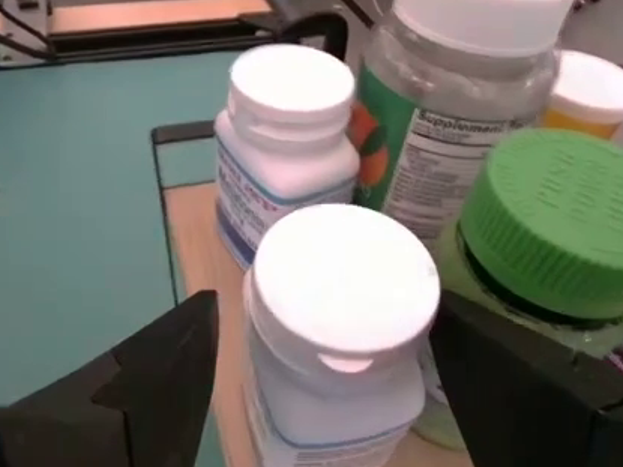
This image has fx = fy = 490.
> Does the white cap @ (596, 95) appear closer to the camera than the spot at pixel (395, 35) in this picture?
no
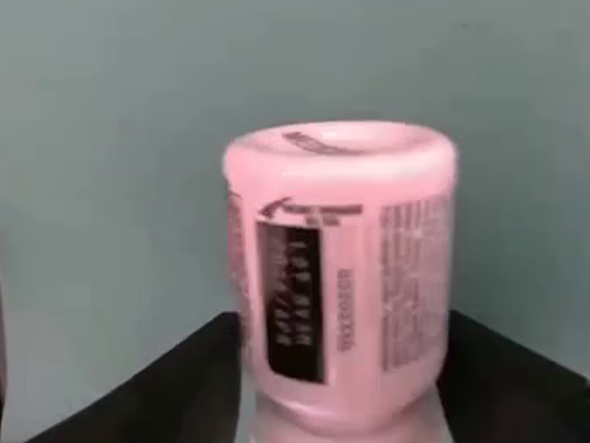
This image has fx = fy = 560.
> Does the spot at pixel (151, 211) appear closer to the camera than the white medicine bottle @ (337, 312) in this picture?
no
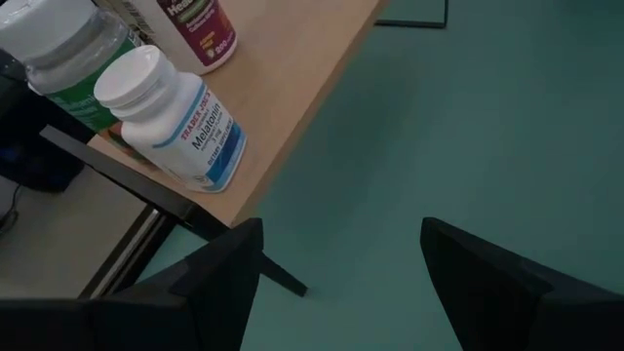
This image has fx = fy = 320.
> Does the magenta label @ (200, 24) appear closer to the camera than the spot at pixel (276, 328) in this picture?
yes
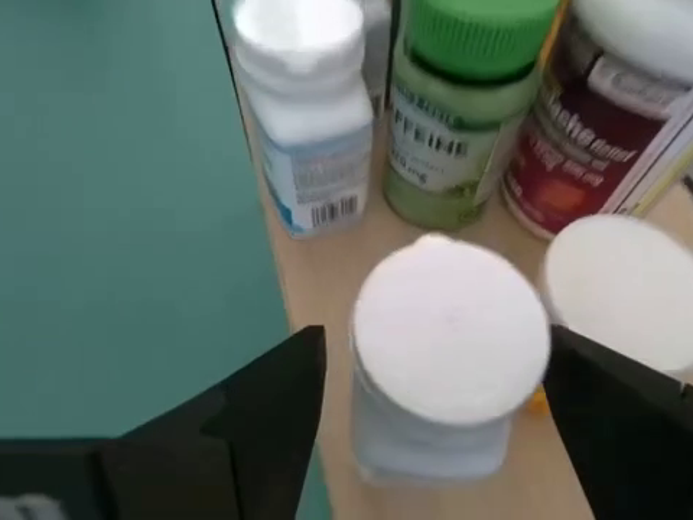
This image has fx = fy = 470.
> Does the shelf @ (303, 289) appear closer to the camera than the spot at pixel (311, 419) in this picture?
no
